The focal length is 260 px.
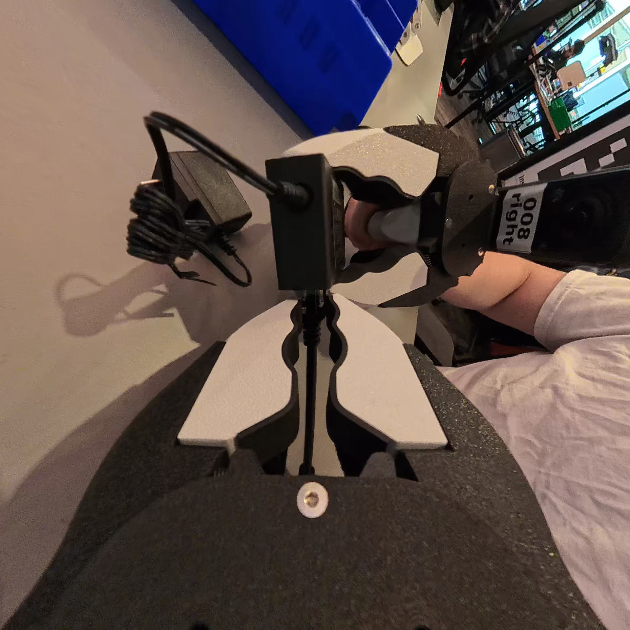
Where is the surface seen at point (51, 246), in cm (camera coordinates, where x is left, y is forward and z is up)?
(13.8, 13.9, 3.6)

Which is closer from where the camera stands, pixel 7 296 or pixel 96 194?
pixel 7 296

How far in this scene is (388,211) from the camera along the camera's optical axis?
191 millimetres

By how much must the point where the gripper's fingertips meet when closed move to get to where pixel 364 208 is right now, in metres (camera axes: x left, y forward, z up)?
(-0.039, 0.062, 0.075)

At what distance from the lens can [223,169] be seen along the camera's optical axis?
16.8 cm

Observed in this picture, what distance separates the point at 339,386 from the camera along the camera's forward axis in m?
0.078

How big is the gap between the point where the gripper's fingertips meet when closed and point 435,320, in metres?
0.525

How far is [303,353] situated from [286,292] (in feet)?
0.177

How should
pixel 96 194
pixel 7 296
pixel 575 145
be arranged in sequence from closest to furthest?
pixel 7 296 → pixel 96 194 → pixel 575 145

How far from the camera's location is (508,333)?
173.0cm

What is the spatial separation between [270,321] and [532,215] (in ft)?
0.549

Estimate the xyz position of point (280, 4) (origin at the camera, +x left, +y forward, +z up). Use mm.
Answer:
(29, 219, 257)

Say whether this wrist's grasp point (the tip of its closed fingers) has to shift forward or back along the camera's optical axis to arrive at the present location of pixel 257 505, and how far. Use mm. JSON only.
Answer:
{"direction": "back", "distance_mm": 96}

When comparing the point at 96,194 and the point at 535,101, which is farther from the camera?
the point at 535,101

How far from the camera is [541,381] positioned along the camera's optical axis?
0.299 metres

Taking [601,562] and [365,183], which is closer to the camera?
[365,183]

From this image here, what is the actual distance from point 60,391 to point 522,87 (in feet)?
18.251

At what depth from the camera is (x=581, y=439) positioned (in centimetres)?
24.5

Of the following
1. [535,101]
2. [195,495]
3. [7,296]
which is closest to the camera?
[195,495]

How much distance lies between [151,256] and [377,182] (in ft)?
0.381

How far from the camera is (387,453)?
6.1cm

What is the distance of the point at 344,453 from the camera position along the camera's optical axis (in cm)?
21.6

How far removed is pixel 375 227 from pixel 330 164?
0.281ft

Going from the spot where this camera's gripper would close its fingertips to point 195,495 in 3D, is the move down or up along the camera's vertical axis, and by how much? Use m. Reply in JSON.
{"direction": "down", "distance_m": 0.042}

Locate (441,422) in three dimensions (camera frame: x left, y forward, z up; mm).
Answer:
(-33, 68, -28)

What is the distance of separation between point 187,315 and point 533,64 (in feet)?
17.790

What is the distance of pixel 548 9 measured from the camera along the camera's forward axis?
1418 mm
